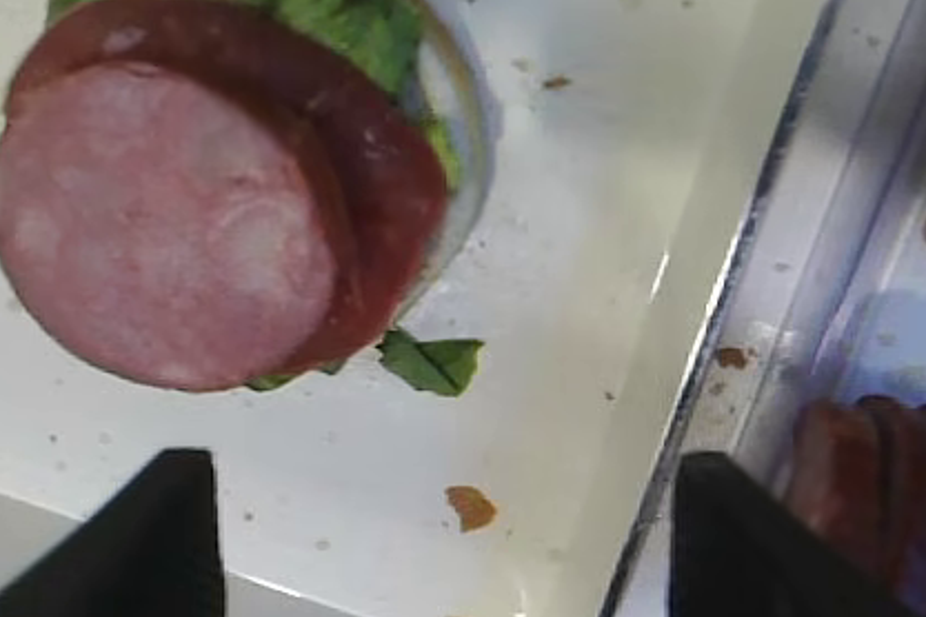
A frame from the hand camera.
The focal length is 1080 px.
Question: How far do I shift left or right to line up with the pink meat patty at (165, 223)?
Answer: Left 1.9 in.

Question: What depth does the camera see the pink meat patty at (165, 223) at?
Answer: 7.5 in.

